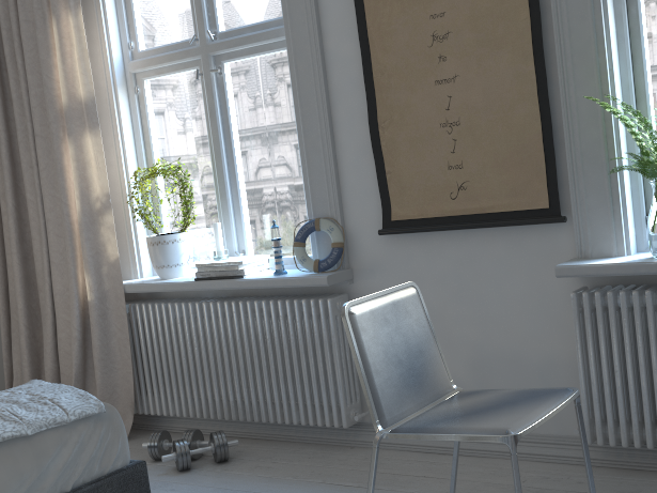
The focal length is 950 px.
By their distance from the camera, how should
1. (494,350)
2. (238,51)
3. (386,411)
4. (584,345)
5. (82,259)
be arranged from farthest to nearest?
(82,259)
(238,51)
(494,350)
(584,345)
(386,411)

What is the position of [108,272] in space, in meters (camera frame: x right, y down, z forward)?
(-1.04, 0.12, 4.51)

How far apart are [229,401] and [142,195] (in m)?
1.09

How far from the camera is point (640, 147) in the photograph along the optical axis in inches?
122

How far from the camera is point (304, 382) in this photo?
13.1 feet

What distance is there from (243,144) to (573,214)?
1658mm

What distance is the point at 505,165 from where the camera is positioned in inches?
136

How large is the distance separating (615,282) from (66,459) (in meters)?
1.92

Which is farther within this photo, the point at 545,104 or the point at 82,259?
the point at 82,259

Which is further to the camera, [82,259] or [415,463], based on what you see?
[82,259]

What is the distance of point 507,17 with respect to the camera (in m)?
3.37

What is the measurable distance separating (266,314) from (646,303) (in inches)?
64.2

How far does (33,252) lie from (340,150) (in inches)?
69.5

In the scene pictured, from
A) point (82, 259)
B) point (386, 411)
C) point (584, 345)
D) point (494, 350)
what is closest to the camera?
point (386, 411)

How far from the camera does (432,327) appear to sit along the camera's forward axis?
2.97 m

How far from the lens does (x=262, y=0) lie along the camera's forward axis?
4.19 meters

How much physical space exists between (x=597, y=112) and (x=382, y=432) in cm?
141

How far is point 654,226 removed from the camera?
3092 millimetres

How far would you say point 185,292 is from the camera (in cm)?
453

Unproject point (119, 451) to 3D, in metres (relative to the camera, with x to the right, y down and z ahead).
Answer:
(-0.66, 0.64, 2.99)

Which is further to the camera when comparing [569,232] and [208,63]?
[208,63]

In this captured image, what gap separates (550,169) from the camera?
11.0ft

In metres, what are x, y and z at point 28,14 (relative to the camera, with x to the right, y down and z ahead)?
(-1.43, -1.10, 4.54)
